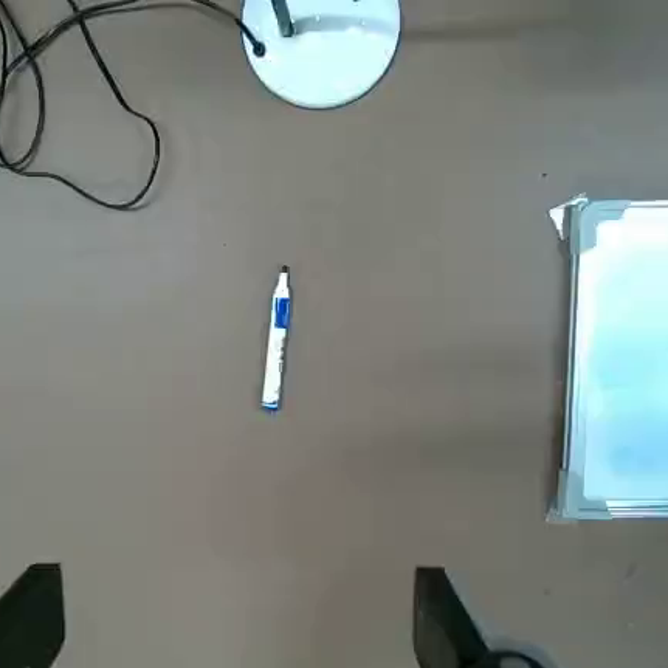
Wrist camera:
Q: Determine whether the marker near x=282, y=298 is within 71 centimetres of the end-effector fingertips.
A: yep
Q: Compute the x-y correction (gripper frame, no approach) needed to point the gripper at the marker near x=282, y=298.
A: right: 0.9 centimetres; up: 7.5 centimetres
